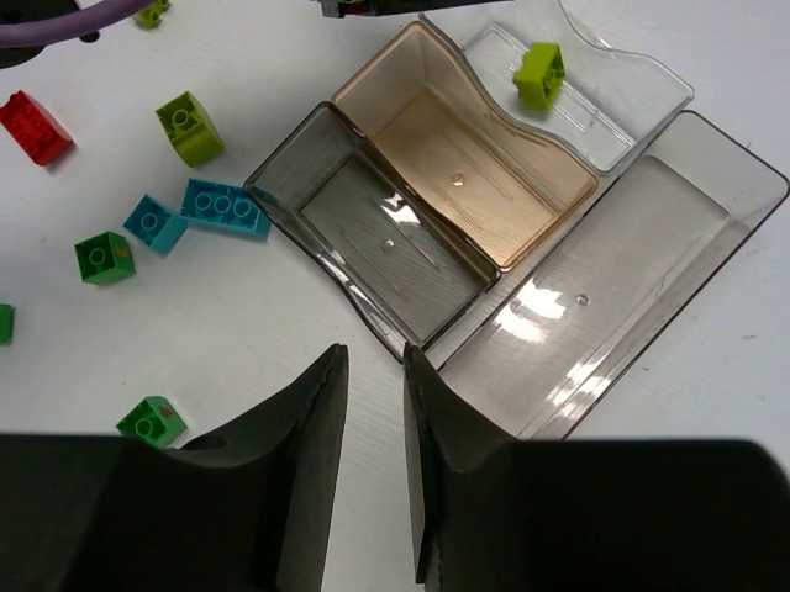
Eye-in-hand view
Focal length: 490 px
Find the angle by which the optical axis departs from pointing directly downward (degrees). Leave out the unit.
12
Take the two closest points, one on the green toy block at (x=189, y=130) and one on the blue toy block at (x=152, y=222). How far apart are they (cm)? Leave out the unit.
3.8
